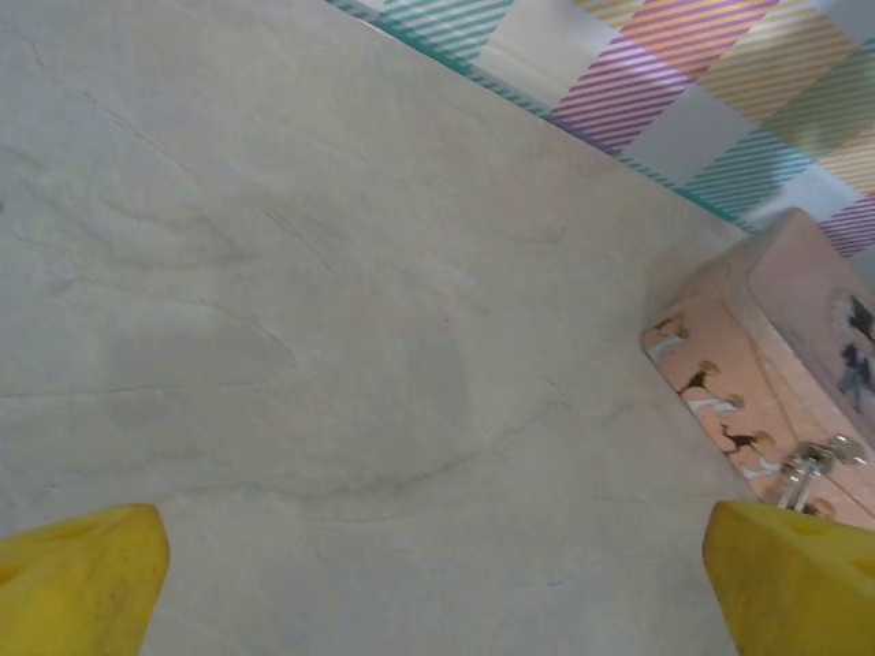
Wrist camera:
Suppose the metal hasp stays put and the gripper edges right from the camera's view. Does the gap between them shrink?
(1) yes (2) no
1

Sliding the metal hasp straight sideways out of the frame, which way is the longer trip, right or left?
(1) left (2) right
1

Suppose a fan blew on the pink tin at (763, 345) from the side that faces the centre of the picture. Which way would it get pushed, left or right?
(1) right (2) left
1

